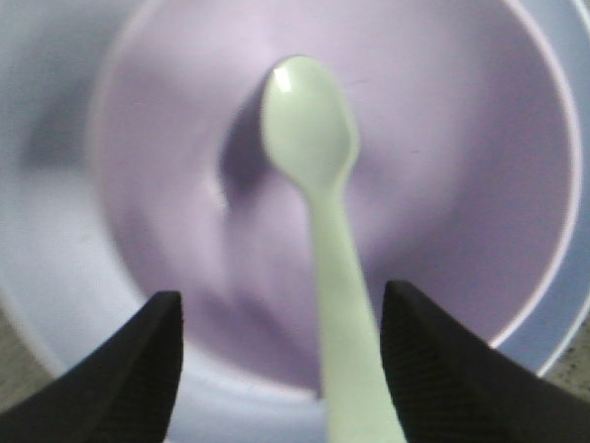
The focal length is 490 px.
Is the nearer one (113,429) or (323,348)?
(113,429)

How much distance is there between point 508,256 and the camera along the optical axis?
15.4 centimetres

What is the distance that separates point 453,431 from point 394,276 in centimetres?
9.7

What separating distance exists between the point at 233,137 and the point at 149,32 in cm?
5.3

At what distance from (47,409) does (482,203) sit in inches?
5.45

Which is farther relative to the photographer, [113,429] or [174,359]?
[174,359]

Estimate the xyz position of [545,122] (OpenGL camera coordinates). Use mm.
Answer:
(73, 29, -145)

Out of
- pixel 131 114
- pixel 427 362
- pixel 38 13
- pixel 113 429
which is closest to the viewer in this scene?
pixel 113 429

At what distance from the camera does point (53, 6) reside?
162 millimetres

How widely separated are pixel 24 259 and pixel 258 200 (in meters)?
0.09

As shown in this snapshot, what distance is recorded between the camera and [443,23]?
152 millimetres

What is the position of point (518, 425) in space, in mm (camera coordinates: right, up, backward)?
(29, -26, -66)

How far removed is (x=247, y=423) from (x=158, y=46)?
0.14m

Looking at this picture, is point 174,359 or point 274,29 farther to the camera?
point 274,29

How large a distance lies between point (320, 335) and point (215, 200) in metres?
0.06

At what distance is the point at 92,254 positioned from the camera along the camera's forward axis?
0.584 feet

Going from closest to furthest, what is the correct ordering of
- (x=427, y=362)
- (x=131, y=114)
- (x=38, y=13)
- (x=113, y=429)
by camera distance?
(x=113, y=429), (x=427, y=362), (x=131, y=114), (x=38, y=13)

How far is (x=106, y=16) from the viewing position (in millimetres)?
171

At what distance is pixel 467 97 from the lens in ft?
0.54

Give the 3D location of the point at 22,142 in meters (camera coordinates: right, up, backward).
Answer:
(-0.096, 0.028, -0.171)

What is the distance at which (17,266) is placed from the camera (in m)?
0.17

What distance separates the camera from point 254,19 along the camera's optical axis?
14.9 centimetres

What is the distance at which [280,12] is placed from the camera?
152mm
